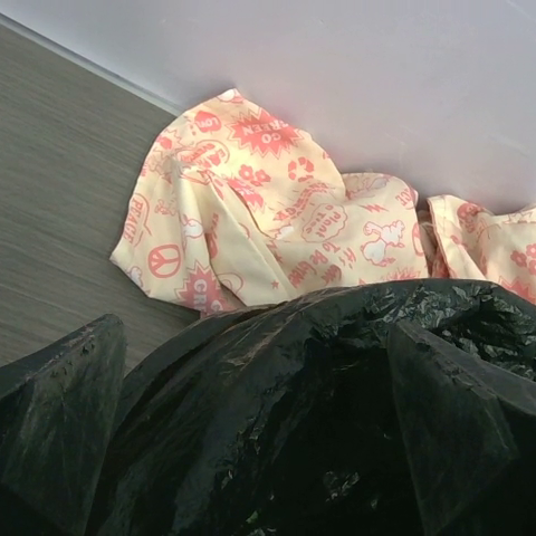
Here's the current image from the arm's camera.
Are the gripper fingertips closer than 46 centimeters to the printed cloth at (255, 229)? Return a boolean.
True
